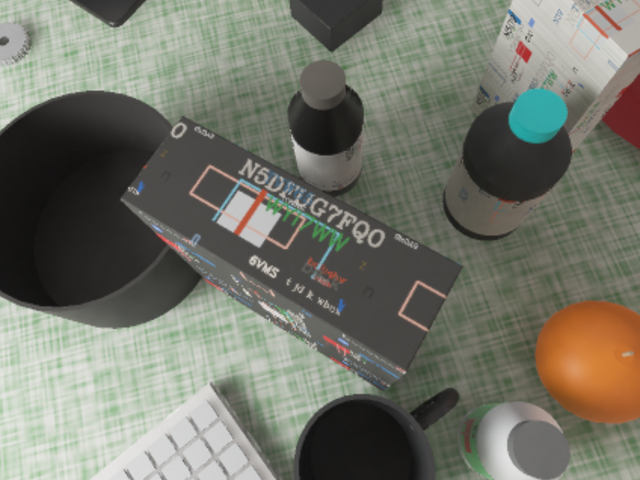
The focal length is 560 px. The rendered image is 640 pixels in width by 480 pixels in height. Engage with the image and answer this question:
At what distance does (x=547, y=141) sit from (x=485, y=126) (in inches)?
1.61

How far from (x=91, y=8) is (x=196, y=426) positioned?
0.420 m

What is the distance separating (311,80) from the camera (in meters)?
0.360

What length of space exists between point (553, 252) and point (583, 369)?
119 mm

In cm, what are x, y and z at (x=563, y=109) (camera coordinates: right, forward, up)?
(14.3, 33.0, 7.7)

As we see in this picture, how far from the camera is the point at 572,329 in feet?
1.242

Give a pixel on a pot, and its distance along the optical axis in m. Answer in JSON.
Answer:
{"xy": [52, 224], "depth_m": 0.486}

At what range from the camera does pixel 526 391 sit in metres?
0.430

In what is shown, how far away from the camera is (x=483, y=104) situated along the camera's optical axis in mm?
477

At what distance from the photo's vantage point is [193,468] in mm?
409

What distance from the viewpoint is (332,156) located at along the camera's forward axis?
0.407 metres

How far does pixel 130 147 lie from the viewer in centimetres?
49.8

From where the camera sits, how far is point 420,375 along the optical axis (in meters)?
0.437

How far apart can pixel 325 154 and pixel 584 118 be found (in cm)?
17.9

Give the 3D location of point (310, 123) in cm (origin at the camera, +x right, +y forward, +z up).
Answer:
(-0.7, 38.1, 8.1)

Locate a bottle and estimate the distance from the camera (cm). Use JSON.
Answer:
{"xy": [326, 129], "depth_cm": 38.1}

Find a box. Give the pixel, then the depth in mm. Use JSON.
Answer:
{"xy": [572, 36], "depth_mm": 339}
